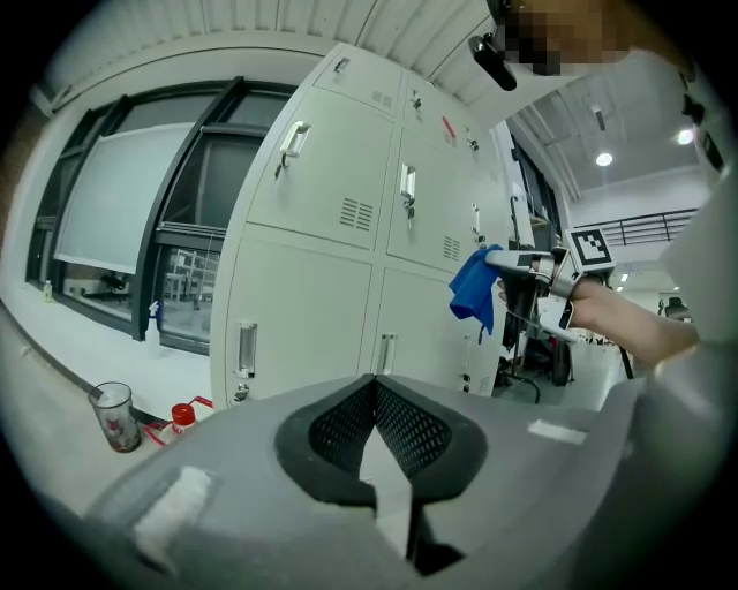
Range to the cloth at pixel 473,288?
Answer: 24.7 centimeters.
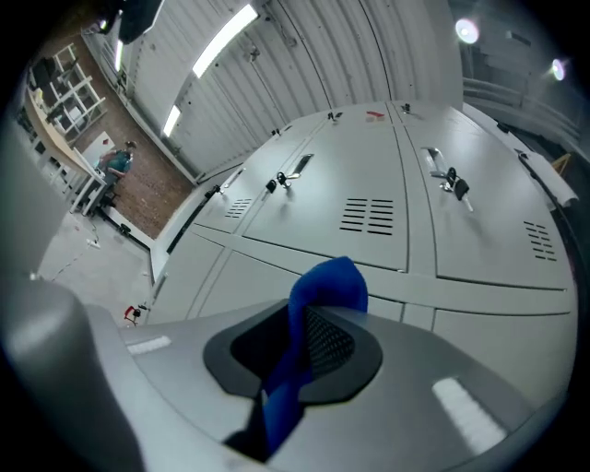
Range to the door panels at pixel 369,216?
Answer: 17.0 centimeters.
